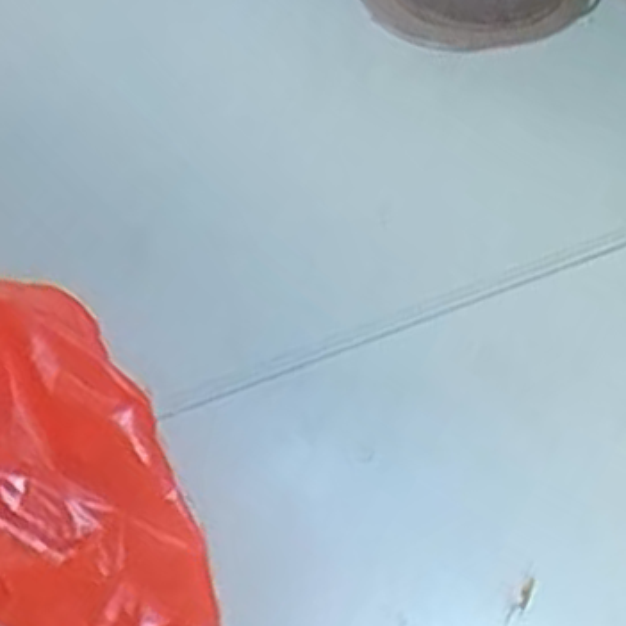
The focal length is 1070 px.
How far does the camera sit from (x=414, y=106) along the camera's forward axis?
1.254 m

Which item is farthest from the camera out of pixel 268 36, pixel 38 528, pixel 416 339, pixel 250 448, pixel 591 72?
pixel 268 36

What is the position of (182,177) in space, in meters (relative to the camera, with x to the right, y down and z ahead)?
(-0.170, -0.178, 1.402)

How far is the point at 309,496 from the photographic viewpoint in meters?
0.730

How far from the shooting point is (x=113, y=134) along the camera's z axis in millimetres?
1427

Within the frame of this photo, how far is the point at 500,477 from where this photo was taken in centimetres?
72.7

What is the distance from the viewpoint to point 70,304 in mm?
794

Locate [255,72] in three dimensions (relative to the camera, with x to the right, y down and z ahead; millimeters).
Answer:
(-74, -311, 1372)

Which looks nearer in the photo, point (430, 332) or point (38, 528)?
point (38, 528)

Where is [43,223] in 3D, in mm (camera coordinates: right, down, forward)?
(-360, -120, 1441)

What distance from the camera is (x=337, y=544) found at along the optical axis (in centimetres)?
70.4

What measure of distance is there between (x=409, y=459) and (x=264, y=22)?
2.566 feet

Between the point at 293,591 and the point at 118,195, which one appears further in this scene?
the point at 118,195

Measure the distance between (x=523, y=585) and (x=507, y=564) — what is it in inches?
0.63

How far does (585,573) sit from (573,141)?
0.583 meters

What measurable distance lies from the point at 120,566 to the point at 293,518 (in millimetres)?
144

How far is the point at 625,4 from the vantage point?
1.182 meters

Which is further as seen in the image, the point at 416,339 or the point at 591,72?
the point at 591,72

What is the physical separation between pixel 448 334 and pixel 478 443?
117mm

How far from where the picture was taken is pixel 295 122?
135.1 cm

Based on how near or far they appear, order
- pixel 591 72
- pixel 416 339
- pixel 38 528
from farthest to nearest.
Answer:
1. pixel 591 72
2. pixel 416 339
3. pixel 38 528

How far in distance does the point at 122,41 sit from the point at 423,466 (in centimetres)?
89.1

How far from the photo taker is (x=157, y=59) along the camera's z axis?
1415mm
